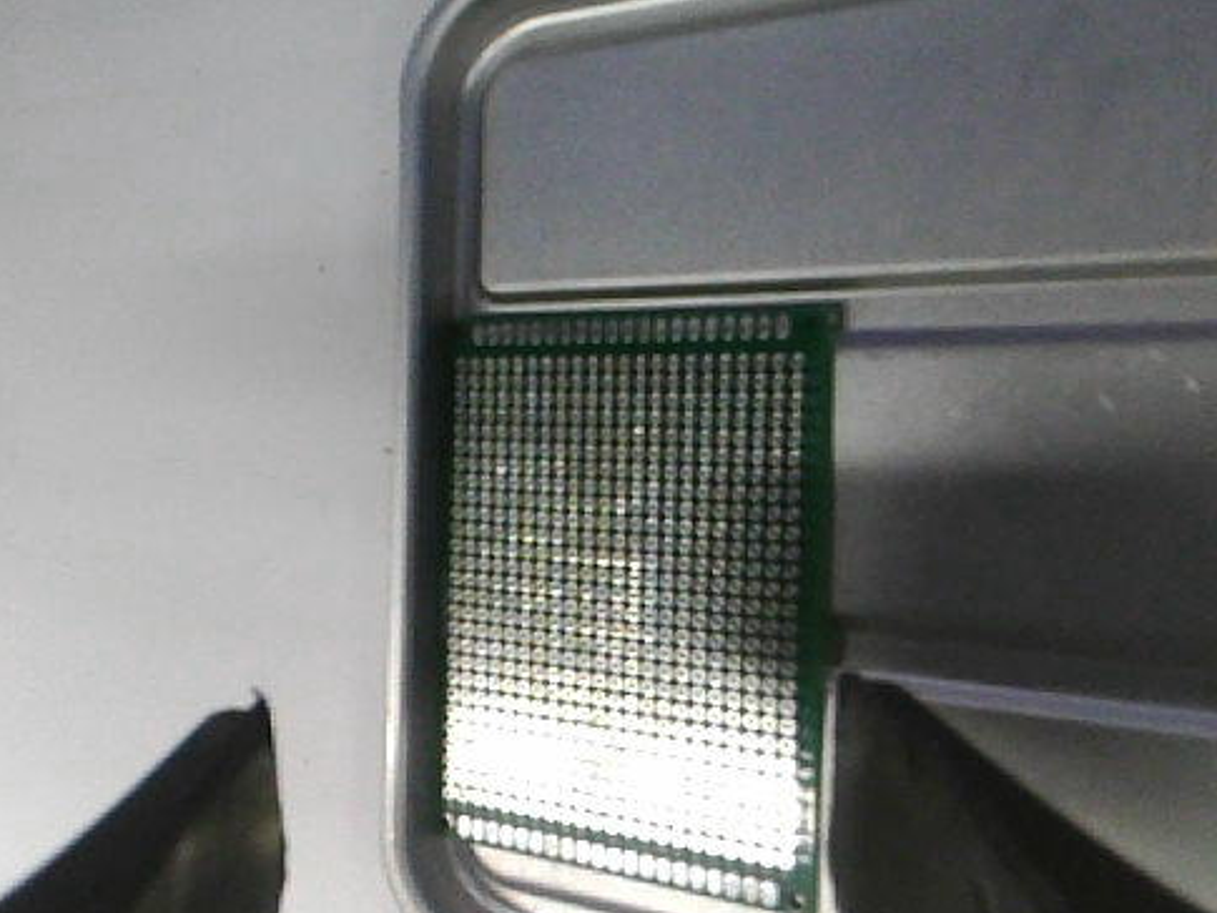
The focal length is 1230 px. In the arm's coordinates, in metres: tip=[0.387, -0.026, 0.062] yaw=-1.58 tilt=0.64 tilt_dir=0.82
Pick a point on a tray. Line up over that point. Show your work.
Tray: at (440, 179)
Spot straight below the gripper: (757, 706)
Error right in the picture ~ -0.045 m
Error up in the picture ~ 0.078 m
Picture right, in the arm's axes = (cos(yaw), sin(yaw)) = (cos(-1.58), sin(-1.58)) = (-0.009, -1.000)
Picture up, in the arm's axes = (-sin(yaw), cos(yaw)) = (1.000, -0.009)
Move = error right * picture right + error up * picture up = -0.045 * (-0.009, -1.000) + 0.078 * (1.000, -0.009) = (0.078, 0.044) m
Target = tip + move = (0.387, -0.026) + (0.078, 0.044) = (0.465, 0.018) m
Length of the move = sqrt(0.078**2 + 0.044**2) = 0.090 m
Lined up to begin with (within 0.02 m)? 0.090 >= 0.02, so no
